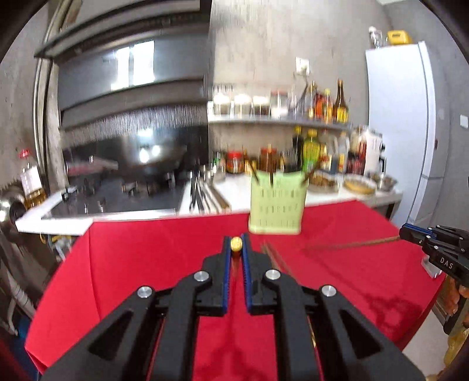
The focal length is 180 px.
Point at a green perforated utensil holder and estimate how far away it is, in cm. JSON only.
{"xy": [277, 207], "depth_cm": 42.7}
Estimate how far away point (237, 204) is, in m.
0.614
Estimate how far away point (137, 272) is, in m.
0.313
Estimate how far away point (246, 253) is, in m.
0.099
